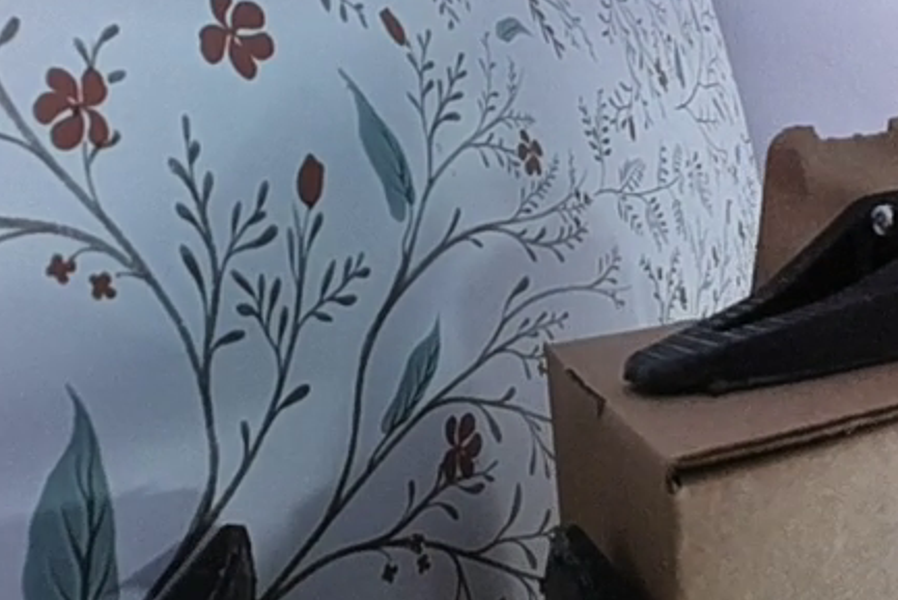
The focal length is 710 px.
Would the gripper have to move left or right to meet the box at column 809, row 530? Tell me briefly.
The answer is right.
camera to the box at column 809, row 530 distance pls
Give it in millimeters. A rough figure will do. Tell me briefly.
I'd say 63 millimetres.
